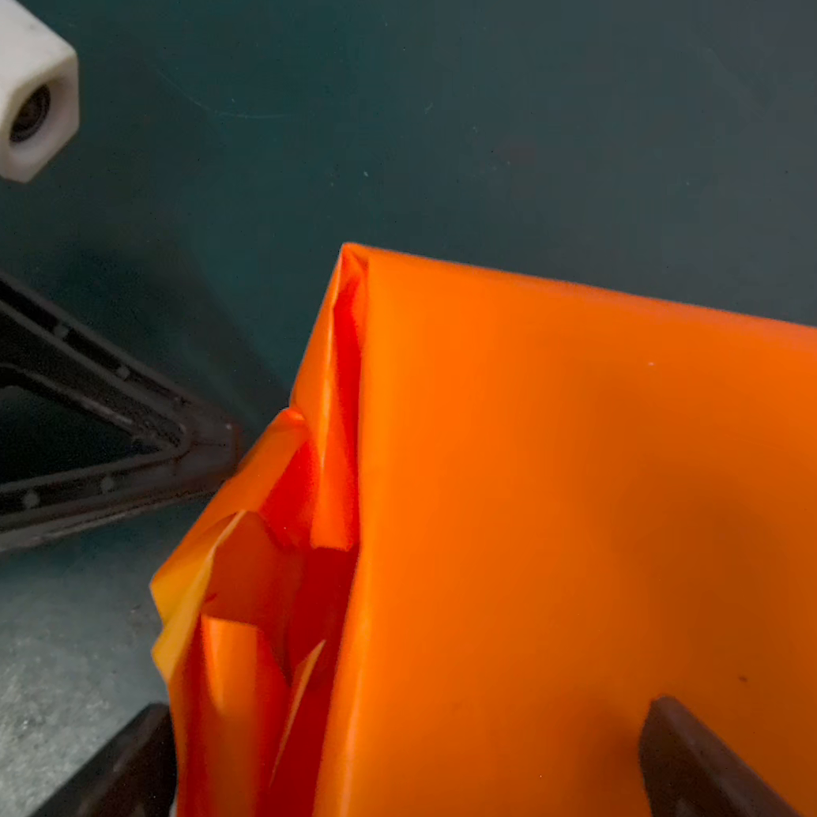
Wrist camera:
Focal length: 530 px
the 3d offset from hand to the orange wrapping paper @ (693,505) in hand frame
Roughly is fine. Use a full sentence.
Measured from the fingertips in the gripper frame, the orange wrapping paper @ (693,505) lies 7 cm to the right, 2 cm up and 4 cm forward.
